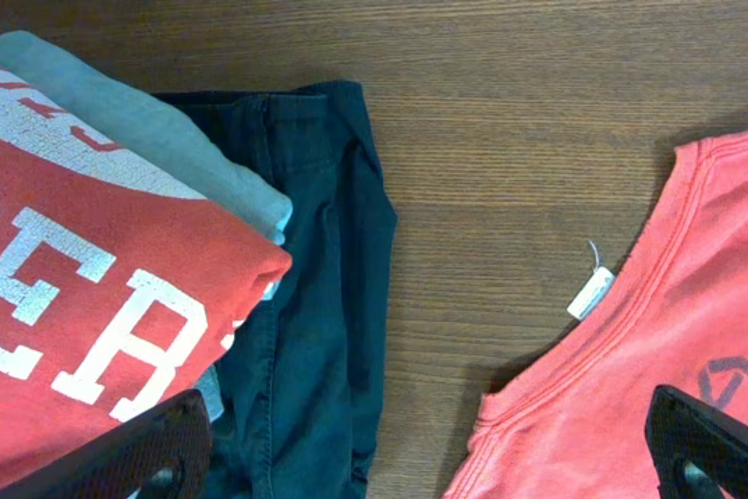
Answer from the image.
Going by the image alone, is the grey-blue garment at pixel column 195, row 155 on the right or the left of the dark navy garment at pixel column 321, row 209? Answer: left
When the dark navy garment at pixel column 321, row 209 is moved over to the folded red shirt at pixel column 82, row 321, does it end up farther from the camera or closer to it? Answer: closer
When the dark navy garment at pixel column 321, row 209 is moved to the folded red shirt at pixel column 82, row 321, is the motion up or down in the image? Answer: down
The folded red shirt at pixel column 82, row 321: which way does the dark navy garment at pixel column 321, row 209 have to move to get there, right or left? Answer: left
To put the grey-blue garment at pixel column 195, row 155 at the folded red shirt at pixel column 82, row 321, which way in the frame must it move? Answer with up or down. Answer: down
